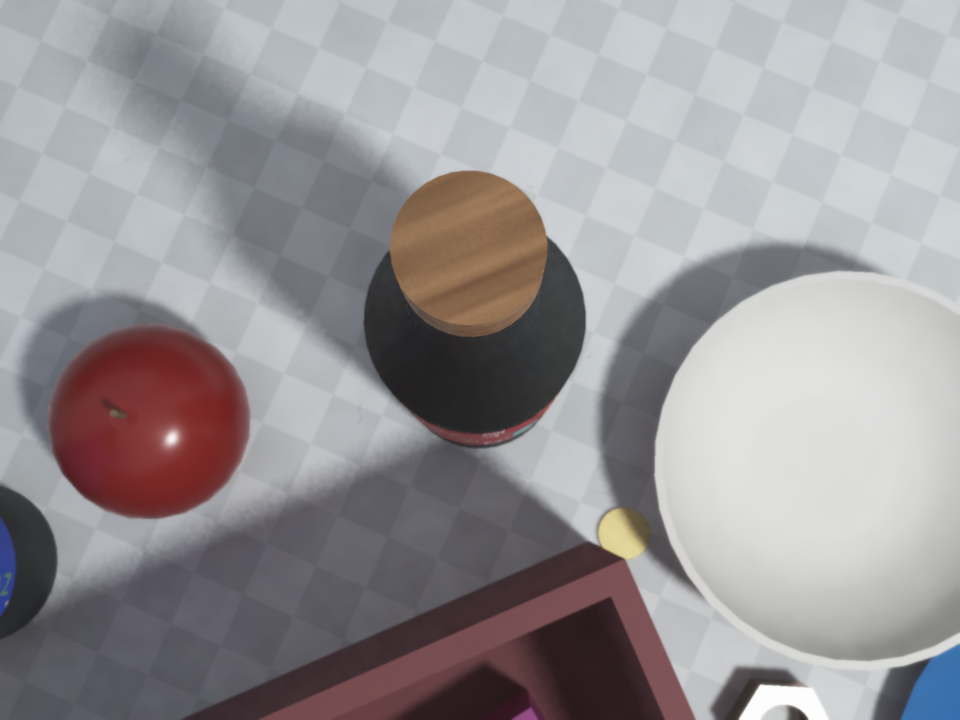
Which of the bottle seen at (474, 311) and the bowl seen at (822, 469) is the camera farther from?
The bowl

Determine whether pixel (562, 591) is positioned farther from the camera than the coin seen at (624, 532).
No

Pixel (429, 63) — depth in centimetres?
46.7 centimetres

distance camera pixel (919, 629)
Report lengths in centimetres.
41.0 centimetres

does the camera sit more than 80 centimetres from pixel (792, 717)
No

